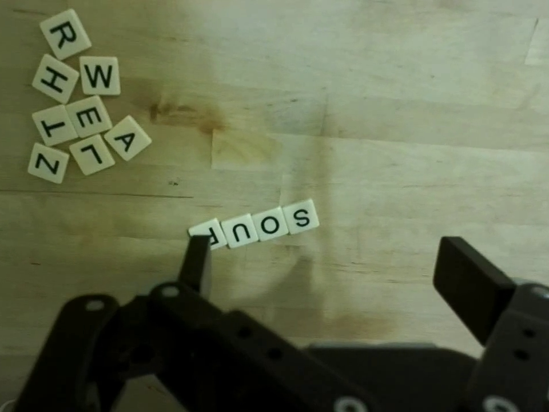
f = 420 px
Find the depth of the spot at pixel 347,57.
Options: 41 centimeters | 22 centimeters
Answer: 22 centimeters
Is the spot at pixel 176,99 less than 40 centimeters from the camera?
Options: No | Yes
Answer: Yes
What depth does the camera see the spot at pixel 270,321 at?
Options: 28 centimeters | 14 centimeters | 56 centimeters | 7 centimeters
Answer: 28 centimeters
Is the spot at pixel 252,23 at a shallower depth than the spot at pixel 324,300?
Options: Yes | No
Answer: Yes
How far back from the lens is the spot at pixel 139,38?
Options: 36 centimeters | 12 centimeters | 21 centimeters | 7 centimeters
Answer: 21 centimeters
From the camera, how far is the spot at pixel 318,71?
Options: 44 centimeters | 23 centimeters
Answer: 23 centimeters
